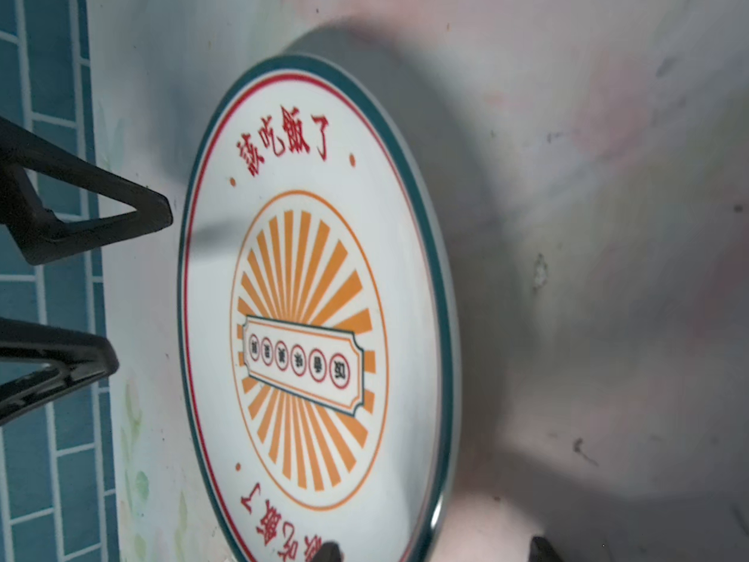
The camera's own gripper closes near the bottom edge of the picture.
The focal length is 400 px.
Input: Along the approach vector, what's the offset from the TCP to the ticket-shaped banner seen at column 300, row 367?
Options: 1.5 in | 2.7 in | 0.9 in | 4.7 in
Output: 2.7 in
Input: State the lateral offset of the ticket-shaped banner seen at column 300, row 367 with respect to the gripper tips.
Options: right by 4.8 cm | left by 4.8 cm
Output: left by 4.8 cm
